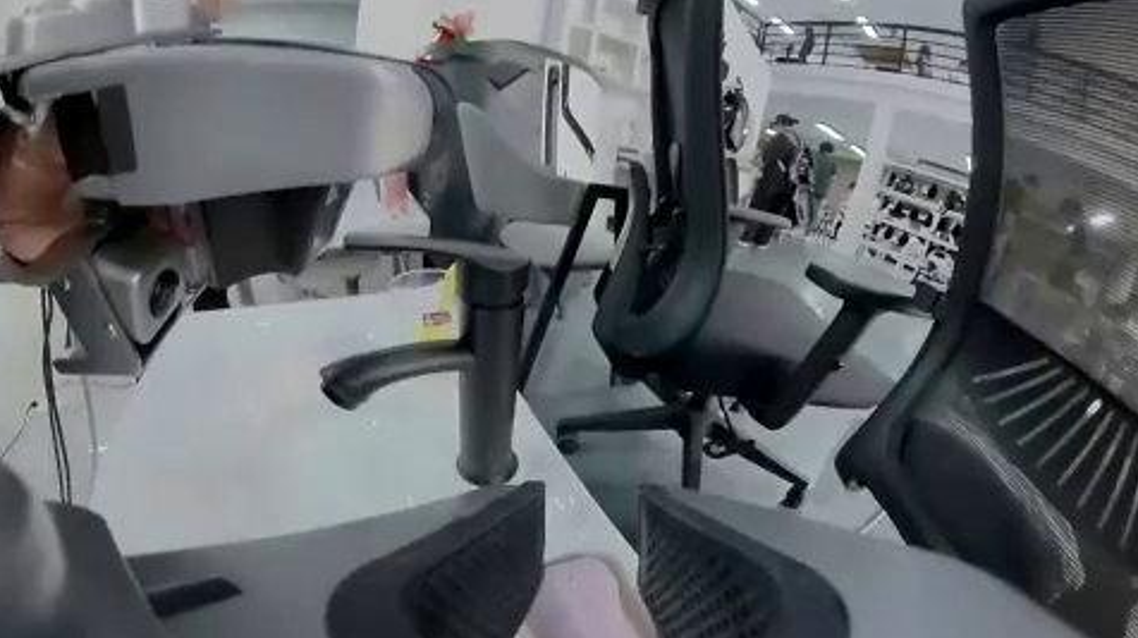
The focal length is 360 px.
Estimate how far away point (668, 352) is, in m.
0.53
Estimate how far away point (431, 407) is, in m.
0.34
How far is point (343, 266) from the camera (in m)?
0.81
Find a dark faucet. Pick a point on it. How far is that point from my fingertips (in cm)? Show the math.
Where the fingertips would meet: at (574, 481), depth ≈ 10.7 cm
Dark faucet: at (496, 275), depth ≈ 19.0 cm
Forward = object depth - fingertip depth = 19.0 - 10.7 = 8.3 cm
Right of the fingertips ≈ -4.7 cm
Down from the fingertips ≈ -7.2 cm
Total distance = √(forward² + right² + down²) = √(8.3² + (-4.7)² + (-7.2)²) = 12.0 cm
